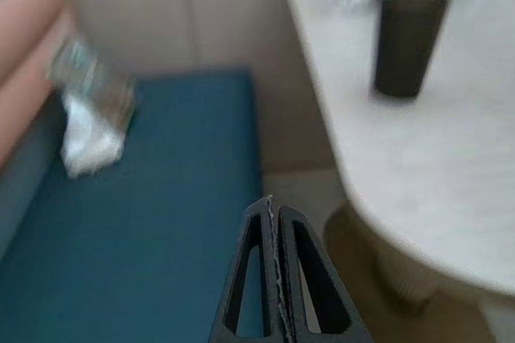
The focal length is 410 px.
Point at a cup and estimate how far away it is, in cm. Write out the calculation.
Location: (404, 47)
Opposite edges: (376, 44), (433, 50)
Apparent size = sqrt((433 - 376)^2 + (50 - 44)^2) = 57 px
Physical size ≈ 6.4 cm
Depth = focal length * physical size / apparent size = 410 * 6.4 / 57 = 46.0 cm
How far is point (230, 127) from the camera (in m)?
0.996
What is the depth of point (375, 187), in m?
0.379
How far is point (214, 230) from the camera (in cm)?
73.9
